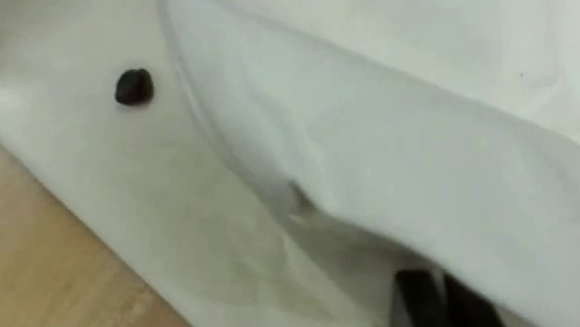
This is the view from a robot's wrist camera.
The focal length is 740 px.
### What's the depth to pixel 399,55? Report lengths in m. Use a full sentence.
From where the picture was taken, pixel 399,55 is about 0.273m away.

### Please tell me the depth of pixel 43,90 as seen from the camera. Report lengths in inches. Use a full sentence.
The depth of pixel 43,90 is 10.2in.

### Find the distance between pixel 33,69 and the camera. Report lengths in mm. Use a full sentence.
Along the camera's viewing axis, pixel 33,69 is 258mm out.

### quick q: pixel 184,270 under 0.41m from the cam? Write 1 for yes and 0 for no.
1

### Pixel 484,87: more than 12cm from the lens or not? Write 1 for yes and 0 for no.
1

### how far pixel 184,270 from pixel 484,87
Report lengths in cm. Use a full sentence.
As the crow flies, pixel 184,270 to pixel 484,87 is 13.0cm.

